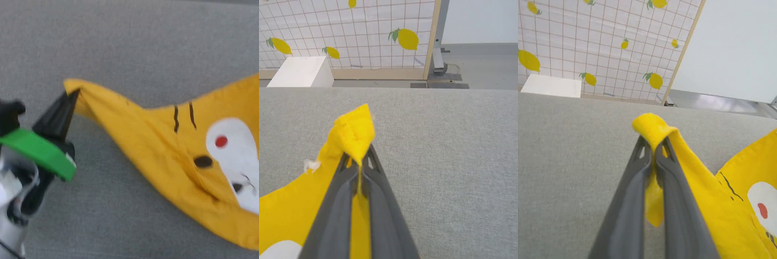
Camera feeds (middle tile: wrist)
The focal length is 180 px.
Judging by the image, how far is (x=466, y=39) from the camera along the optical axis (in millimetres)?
888

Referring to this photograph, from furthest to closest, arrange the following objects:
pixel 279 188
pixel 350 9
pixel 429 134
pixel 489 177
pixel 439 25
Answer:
pixel 439 25
pixel 350 9
pixel 429 134
pixel 489 177
pixel 279 188

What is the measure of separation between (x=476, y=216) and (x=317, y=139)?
226 millimetres

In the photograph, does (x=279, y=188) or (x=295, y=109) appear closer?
(x=279, y=188)

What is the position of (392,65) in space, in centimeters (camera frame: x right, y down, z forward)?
(1.8, -29.5, 83.6)

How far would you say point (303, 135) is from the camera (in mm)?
270

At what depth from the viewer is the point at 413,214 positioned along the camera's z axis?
208 millimetres

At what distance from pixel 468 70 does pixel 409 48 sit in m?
0.32

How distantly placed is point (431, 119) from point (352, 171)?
23.3 cm

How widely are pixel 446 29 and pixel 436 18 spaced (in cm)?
20.4

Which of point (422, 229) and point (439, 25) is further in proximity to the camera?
point (439, 25)

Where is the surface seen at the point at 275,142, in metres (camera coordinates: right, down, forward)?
(-0.181, 0.022, 0.261)

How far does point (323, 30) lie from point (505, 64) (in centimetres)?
84.4

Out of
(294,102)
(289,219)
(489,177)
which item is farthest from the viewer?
(294,102)

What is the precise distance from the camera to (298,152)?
0.825 ft

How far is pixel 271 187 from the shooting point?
0.715 feet

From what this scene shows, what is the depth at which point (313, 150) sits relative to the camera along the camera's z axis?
253 mm

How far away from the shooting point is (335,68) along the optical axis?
0.86m

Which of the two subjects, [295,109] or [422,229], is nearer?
[422,229]

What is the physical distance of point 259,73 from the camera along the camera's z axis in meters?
0.92

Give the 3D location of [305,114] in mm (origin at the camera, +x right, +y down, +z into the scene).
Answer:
(-149, -27, 301)

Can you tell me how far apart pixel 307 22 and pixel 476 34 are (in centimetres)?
74.2

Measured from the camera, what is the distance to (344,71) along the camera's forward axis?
0.88 m
